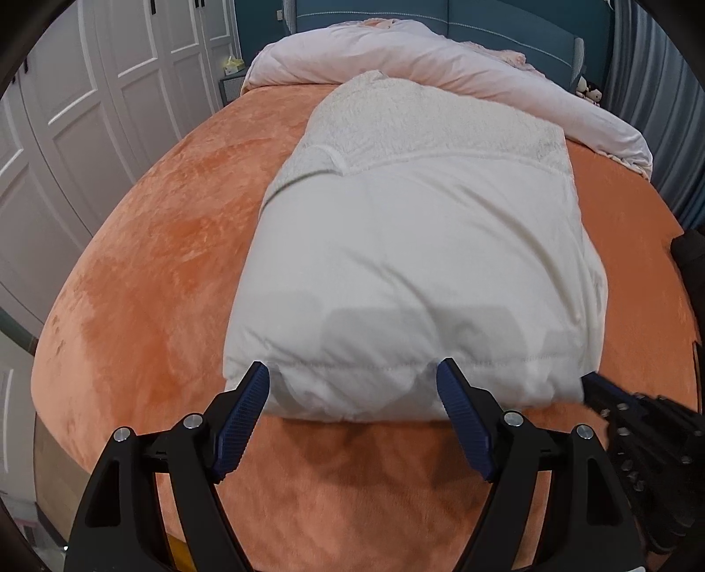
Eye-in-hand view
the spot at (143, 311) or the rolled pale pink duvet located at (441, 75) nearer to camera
The spot at (143, 311).
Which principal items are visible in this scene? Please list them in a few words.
Bed, white padded item, duvet, headboard, wardrobe, curtain, grippers
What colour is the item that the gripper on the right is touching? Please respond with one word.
White
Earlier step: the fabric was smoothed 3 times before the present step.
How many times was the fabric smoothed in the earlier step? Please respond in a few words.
3 times
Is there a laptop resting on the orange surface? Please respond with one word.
No
